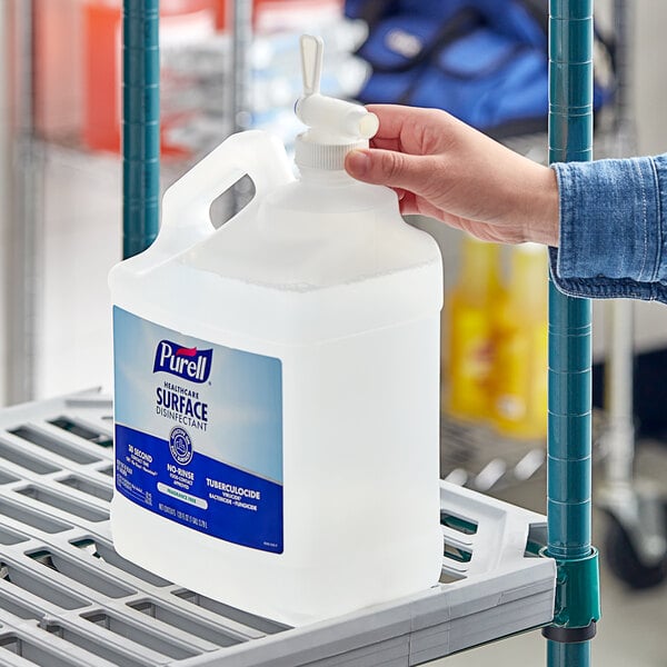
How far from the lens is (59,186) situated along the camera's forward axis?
362cm

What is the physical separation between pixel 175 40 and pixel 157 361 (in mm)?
1998

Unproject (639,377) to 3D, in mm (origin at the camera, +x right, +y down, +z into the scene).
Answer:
(582, 83, 4698)

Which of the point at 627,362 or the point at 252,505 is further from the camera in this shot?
the point at 627,362

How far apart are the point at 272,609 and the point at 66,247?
2372 millimetres

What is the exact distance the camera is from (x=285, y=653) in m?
1.23

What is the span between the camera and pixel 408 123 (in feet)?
4.63

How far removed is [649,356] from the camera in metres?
4.72

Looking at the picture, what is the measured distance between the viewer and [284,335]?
4.07 ft

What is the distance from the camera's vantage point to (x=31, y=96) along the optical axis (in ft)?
11.4

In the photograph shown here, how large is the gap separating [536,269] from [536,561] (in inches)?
96.7

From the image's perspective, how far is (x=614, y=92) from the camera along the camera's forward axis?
147 inches

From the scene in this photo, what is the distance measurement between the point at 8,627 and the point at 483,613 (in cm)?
25

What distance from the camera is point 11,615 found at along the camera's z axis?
1.34 meters

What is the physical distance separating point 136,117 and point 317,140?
0.45 m

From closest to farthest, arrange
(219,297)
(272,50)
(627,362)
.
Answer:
(219,297)
(272,50)
(627,362)

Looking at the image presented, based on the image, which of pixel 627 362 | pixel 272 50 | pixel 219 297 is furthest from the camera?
pixel 627 362

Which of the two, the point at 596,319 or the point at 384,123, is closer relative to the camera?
the point at 384,123

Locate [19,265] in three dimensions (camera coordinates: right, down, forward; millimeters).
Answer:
(-456, -99, 3592)

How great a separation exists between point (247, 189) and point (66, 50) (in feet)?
1.19

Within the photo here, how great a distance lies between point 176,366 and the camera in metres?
1.31

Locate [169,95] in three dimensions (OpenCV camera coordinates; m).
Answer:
(-0.22, -0.32, 3.37)

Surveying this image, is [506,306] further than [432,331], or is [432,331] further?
[506,306]
